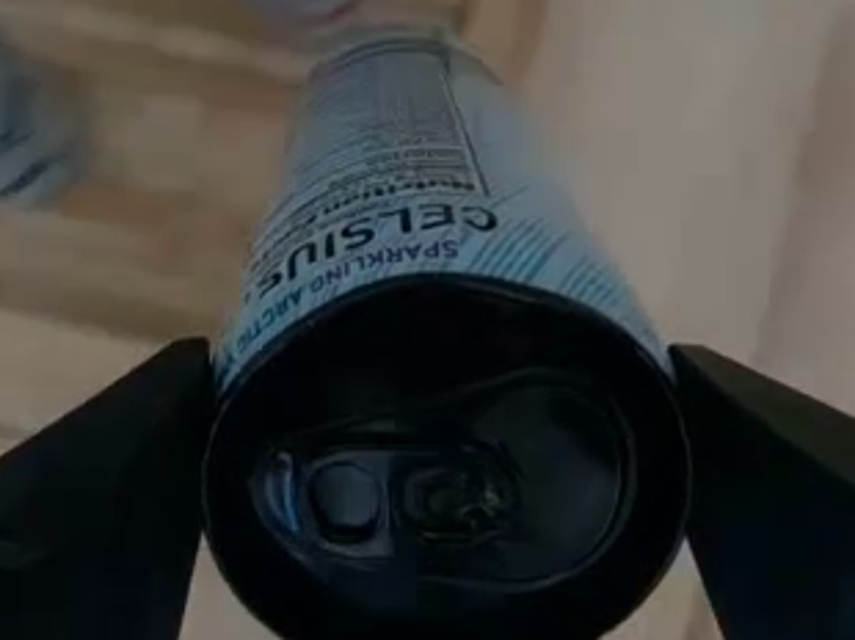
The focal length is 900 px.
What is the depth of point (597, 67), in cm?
34.6
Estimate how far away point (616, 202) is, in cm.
34.6
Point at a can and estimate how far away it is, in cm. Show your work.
Pixel: (448, 459)
Endpoints: (221, 336), (671, 381)
Apparent span = sqrt((671 - 221)**2 + (381 - 336)**2) = 452 px
Actual span ~ 4.9 cm
Distance from the camera = focal length * actual span / apparent span = 900 * 4.9 / 452 = 9.8 cm
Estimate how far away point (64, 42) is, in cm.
34.3
